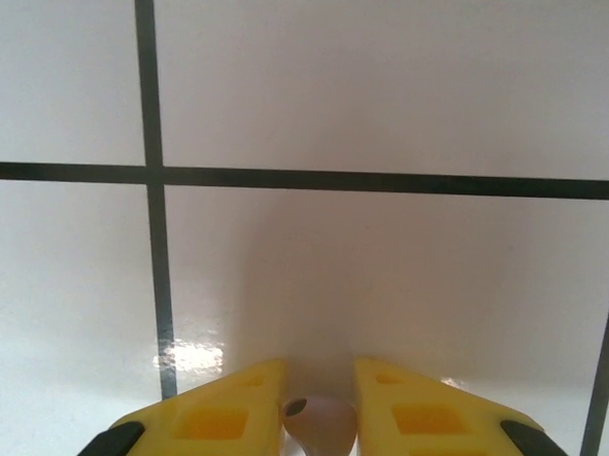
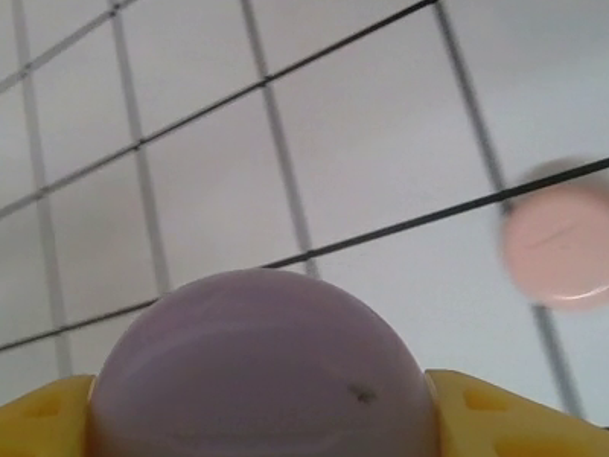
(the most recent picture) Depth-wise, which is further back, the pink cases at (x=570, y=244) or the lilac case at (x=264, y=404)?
The pink cases
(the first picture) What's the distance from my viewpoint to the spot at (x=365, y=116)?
Approx. 0.081 m
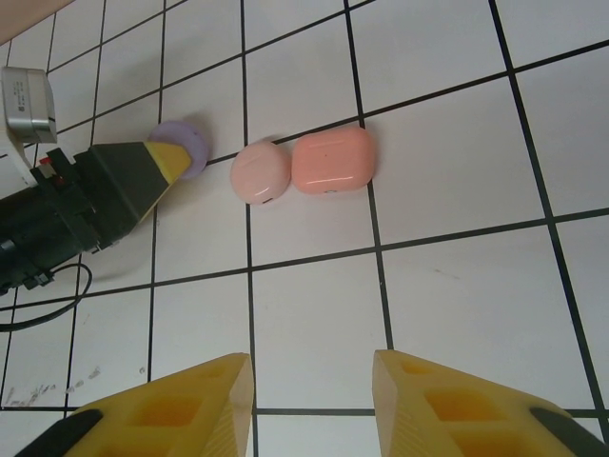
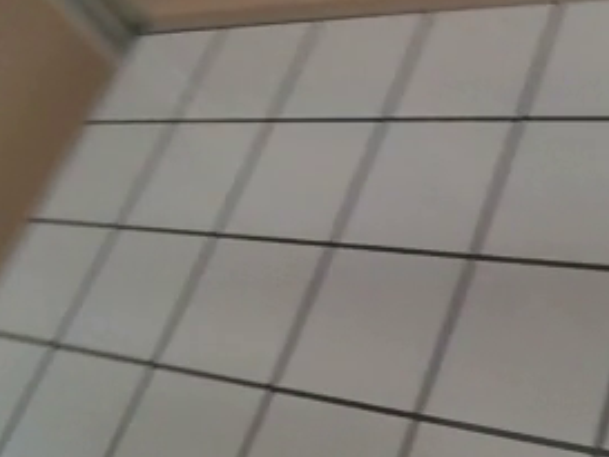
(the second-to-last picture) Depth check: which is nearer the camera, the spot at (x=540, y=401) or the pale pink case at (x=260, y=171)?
The spot at (x=540, y=401)
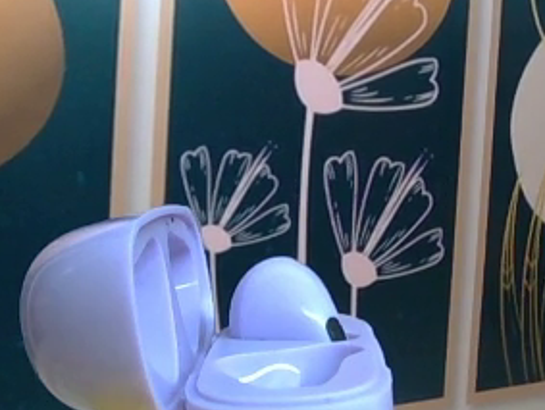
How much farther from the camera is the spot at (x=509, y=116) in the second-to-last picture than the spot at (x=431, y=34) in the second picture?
0.259 m
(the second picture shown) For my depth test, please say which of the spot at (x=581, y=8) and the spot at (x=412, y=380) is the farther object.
The spot at (x=581, y=8)
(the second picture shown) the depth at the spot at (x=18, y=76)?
Approx. 0.442 m
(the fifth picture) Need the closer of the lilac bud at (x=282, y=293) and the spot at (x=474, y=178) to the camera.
The lilac bud at (x=282, y=293)
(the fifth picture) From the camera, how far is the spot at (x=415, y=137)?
Approx. 0.724 m
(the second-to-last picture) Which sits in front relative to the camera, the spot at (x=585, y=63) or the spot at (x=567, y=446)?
The spot at (x=567, y=446)
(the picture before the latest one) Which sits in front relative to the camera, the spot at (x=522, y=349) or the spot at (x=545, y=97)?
The spot at (x=522, y=349)
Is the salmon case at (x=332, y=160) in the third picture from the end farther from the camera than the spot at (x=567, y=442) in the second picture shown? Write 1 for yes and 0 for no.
1
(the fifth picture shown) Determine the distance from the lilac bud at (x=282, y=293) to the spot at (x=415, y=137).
Approx. 0.655 m
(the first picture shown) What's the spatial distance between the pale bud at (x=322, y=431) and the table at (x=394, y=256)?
Approx. 0.040 m
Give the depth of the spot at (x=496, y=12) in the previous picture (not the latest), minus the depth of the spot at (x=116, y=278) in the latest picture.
0.535 m
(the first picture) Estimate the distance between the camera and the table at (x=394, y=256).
Approx. 0.087 m
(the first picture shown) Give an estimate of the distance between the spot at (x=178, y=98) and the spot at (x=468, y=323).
Approx. 0.078 m
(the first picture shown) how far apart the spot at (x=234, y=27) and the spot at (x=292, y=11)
Approx. 0.012 m
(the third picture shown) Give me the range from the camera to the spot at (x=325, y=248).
Approx. 0.266 m
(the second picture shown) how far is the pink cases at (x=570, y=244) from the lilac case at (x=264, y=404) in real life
Approx. 0.191 m
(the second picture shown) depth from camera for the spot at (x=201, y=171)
Approx. 0.350 m
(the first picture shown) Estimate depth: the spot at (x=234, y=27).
Approx. 0.079 m
